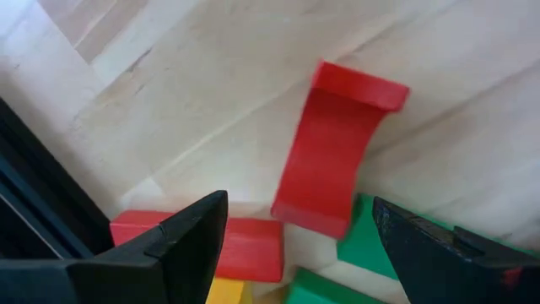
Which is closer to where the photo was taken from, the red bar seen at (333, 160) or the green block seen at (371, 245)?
The red bar is the nearer one.
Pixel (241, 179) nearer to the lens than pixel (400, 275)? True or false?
False.
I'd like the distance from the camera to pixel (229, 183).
Pixel (229, 183) sits about 13.9 cm away.
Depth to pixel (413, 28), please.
The depth is 10.3 cm.
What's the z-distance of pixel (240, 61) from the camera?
Somewhere near 11.7 cm.
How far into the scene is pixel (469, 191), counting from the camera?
Close to 12.0 cm.
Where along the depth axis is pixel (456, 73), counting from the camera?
The camera is 10.5 cm from pixel (456, 73).
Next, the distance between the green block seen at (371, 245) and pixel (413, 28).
9.4 cm or so.
